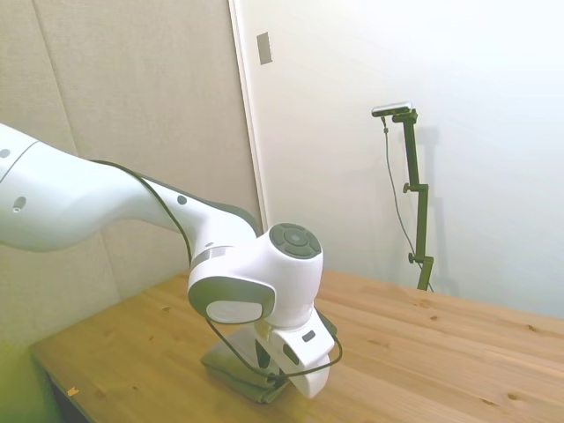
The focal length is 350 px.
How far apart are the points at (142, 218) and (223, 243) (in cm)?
12.0
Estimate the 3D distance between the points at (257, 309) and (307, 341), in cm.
10.4
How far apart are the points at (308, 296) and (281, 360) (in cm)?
16.1
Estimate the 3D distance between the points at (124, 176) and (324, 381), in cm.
40.2
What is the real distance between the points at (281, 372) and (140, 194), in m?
0.37
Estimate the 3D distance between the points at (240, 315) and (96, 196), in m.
0.22
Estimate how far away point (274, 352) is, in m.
0.56
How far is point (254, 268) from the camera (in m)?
0.42
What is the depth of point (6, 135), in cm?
32.8
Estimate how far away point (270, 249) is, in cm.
41.9
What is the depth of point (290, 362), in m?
0.53
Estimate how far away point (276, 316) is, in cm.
47.5
